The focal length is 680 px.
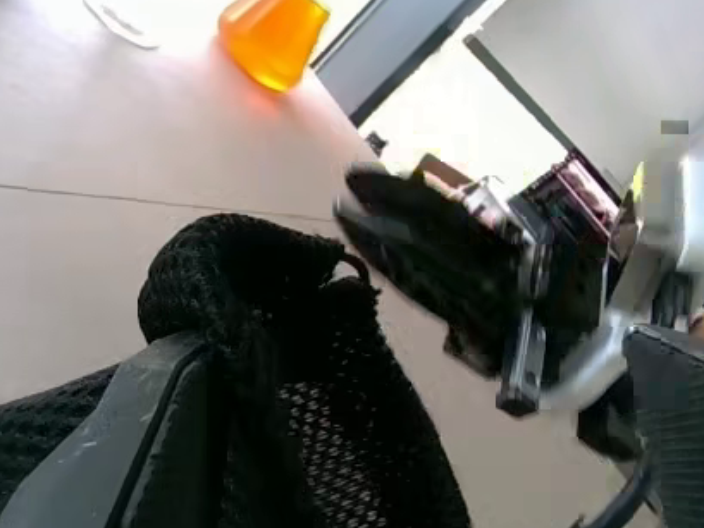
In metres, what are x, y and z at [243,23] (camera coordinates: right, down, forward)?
(-0.102, -0.227, 0.651)

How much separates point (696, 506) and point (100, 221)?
29.4 cm

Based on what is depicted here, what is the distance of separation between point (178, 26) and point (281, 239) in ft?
1.747

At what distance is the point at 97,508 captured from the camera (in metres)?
0.060

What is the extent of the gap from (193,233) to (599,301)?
158 mm

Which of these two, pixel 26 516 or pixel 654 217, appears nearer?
pixel 26 516

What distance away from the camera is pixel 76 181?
32.9 cm

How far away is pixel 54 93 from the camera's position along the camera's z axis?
0.369 m

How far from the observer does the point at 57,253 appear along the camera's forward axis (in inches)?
11.16

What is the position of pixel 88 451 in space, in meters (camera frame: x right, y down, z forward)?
(-0.026, 0.019, 0.067)

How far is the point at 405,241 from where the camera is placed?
0.258m

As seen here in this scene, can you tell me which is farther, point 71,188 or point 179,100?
point 179,100

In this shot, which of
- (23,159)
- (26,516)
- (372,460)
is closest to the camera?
(26,516)

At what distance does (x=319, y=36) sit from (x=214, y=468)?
64.2 centimetres

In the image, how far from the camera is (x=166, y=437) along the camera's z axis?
6.9cm

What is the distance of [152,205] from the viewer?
36.3cm

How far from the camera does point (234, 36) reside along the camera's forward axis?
2.157ft

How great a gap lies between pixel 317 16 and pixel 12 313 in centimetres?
50.7

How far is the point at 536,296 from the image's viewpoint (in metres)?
0.240

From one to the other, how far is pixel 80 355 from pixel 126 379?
191 mm

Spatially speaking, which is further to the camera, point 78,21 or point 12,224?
point 78,21

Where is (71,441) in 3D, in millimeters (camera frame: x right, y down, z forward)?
(-29, 18, 68)

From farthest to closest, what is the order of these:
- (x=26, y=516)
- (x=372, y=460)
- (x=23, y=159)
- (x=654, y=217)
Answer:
(x=23, y=159)
(x=654, y=217)
(x=372, y=460)
(x=26, y=516)
